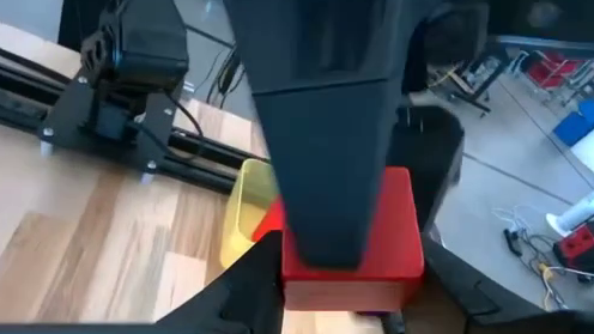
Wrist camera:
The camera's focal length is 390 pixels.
(1) Can you see whether point (517, 109) or point (286, 320) is farther from the camera? Answer in a sentence.
Solution: Point (517, 109) sits farther back.
(2) Can you see whether point (383, 241) or point (472, 102) is farther from the camera? Answer in a sentence.
Solution: Point (472, 102) sits farther back.
(3) Can you see whether point (498, 86) or point (56, 84) is farther from the camera? Answer in a sentence.
Solution: Point (498, 86) sits farther back.
